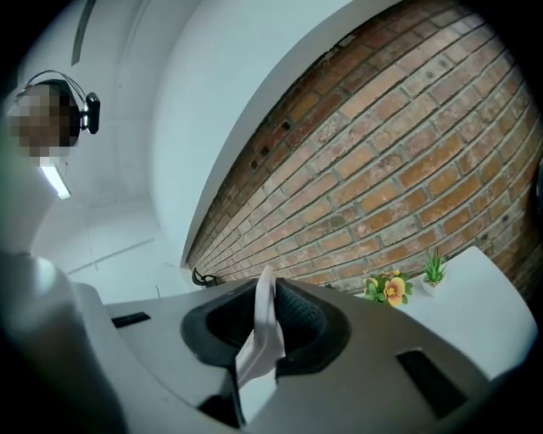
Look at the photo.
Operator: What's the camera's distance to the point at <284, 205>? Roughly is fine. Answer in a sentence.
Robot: The point at <284, 205> appears at a camera distance of 19 inches.
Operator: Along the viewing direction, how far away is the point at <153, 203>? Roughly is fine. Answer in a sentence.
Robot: The picture puts the point at <153, 203> at a depth of 81 inches.
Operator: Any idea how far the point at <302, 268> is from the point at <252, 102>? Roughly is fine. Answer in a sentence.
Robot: As the crow flies, the point at <302, 268> to the point at <252, 102> is 24 inches.
